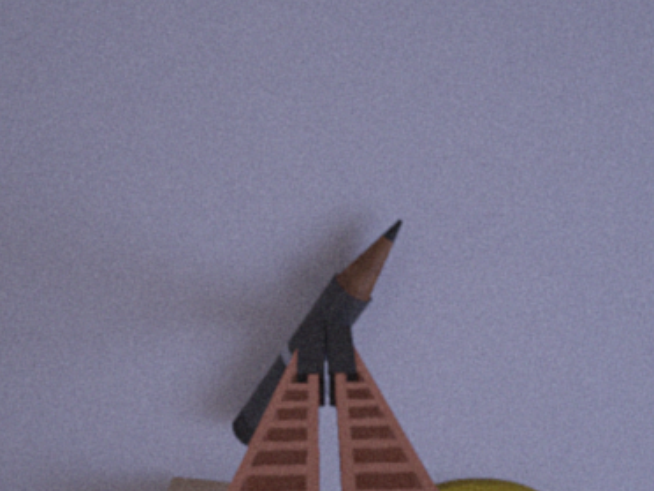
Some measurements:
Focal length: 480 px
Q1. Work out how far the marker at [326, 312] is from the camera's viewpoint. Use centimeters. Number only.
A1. 16.6

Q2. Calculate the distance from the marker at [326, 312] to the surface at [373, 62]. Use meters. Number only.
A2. 0.081

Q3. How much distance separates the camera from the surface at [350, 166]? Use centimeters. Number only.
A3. 16.4

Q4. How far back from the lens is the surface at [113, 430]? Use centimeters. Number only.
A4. 20.7

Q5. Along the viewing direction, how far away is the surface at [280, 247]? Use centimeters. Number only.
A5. 17.4

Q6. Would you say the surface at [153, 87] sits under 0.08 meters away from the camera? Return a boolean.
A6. false

